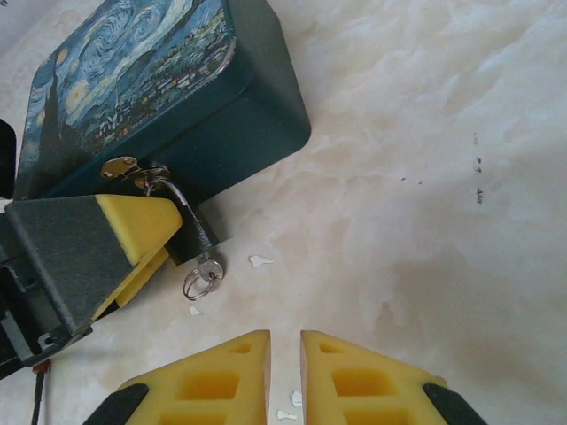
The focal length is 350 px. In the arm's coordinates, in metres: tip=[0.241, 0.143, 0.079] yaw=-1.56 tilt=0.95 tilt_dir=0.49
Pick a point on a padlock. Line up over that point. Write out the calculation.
Padlock: at (197, 237)
Spot straight below the gripper: (372, 346)
Error right in the image ≈ -0.088 m
Error up in the image ≈ 0.057 m
Image right, in the arm's axes = (cos(yaw), sin(yaw)) = (cos(-1.56), sin(-1.56)) = (0.011, -1.000)
Image up, in the arm's axes = (-sin(yaw), cos(yaw)) = (1.000, 0.011)
Move = error right × image right + error up × image up = -0.088 × (0.011, -1.000) + 0.057 × (1.000, 0.011) = (0.056, 0.089) m
Target = tip + move = (0.241, 0.143) + (0.056, 0.089) = (0.297, 0.232) m
Distance to move = √(0.056² + 0.089²) = 0.105 m
Lined up already (within 0.02 m)? 0.105 ≥ 0.02, so no
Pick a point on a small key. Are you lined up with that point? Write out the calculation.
Small key: at (207, 268)
Spot straight below the gripper: (372, 346)
Error right in the image ≈ -0.098 m
Error up in the image ≈ 0.044 m
Image right, in the arm's axes = (cos(yaw), sin(yaw)) = (cos(-1.56), sin(-1.56)) = (0.011, -1.000)
Image up, in the arm's axes = (-sin(yaw), cos(yaw)) = (1.000, 0.011)
Move = error right × image right + error up × image up = -0.098 × (0.011, -1.000) + 0.044 × (1.000, 0.011) = (0.043, 0.098) m
Target = tip + move = (0.241, 0.143) + (0.043, 0.098) = (0.284, 0.241) m
Distance to move = √(0.043² + 0.098²) = 0.107 m
Lined up (within 0.02 m)? 0.107 ≥ 0.02, so no
